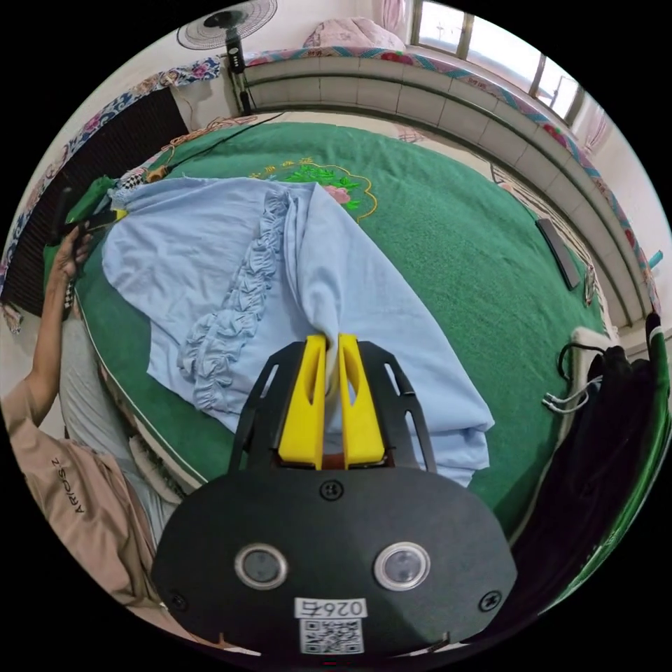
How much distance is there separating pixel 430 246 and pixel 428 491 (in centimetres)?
31.0

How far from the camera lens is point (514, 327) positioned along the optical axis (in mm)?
234

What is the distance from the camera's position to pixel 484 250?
0.268 metres

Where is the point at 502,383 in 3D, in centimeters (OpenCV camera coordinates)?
(22.7, 5.9, 21.2)

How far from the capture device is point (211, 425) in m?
0.196

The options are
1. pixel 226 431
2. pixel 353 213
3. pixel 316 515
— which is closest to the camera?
pixel 316 515

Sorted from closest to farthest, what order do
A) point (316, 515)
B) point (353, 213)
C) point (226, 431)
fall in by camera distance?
point (316, 515) < point (226, 431) < point (353, 213)

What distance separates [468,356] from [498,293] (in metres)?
0.132

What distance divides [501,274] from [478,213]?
0.152 meters

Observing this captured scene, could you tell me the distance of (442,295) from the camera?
242mm

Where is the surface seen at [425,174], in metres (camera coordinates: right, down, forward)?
(0.190, -0.361, 0.314)

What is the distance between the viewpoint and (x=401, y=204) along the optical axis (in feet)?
0.944

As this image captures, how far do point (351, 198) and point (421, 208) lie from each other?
12.7 centimetres

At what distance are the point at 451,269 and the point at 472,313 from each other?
2.84 inches

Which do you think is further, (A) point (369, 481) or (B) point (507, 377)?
(B) point (507, 377)

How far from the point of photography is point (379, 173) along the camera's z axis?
31.5 centimetres

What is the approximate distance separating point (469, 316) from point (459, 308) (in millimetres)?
18

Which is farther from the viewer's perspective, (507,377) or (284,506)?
(507,377)

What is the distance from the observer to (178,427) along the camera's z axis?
0.649 ft

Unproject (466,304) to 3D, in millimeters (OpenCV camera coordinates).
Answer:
(179, -51, 239)

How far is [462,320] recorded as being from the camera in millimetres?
233

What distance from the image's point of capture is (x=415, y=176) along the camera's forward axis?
313 mm

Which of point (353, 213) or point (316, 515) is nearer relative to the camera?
point (316, 515)
